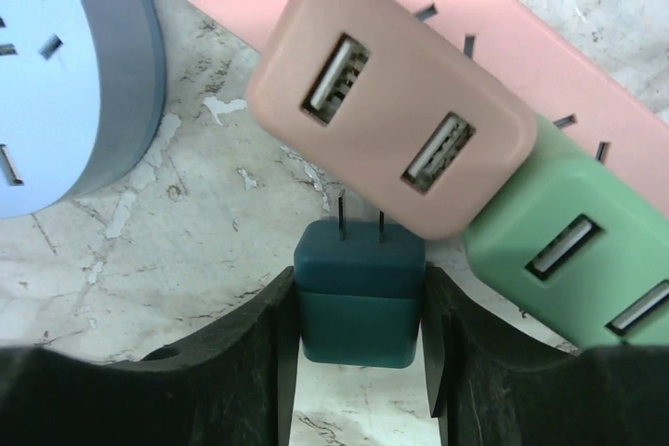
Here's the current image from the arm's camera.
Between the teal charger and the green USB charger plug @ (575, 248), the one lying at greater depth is the teal charger.
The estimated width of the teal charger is 3.9 cm.
